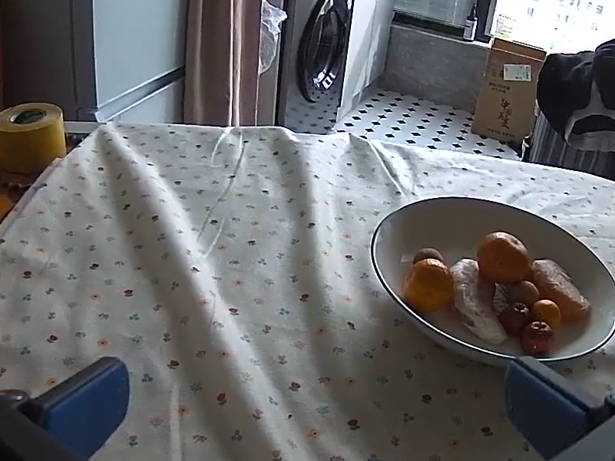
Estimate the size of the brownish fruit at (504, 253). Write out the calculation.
True size: about 4.0 cm
Opposite edges: (497, 282), (509, 234)
Size in pixels = sqrt((509 - 497)^2 + (282 - 234)^2) = 49 px
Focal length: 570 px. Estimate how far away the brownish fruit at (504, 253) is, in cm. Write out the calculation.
Distance = focal length * true size / size in pixels = 570 * 4.0 / 49 = 46.5 cm
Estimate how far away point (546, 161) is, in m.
1.424
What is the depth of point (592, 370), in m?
0.395
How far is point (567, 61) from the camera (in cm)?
131.2
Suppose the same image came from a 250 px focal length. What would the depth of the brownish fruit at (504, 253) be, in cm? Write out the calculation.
Distance = focal length * true size / size in pixels = 250 * 4.0 / 49 = 20.4 cm
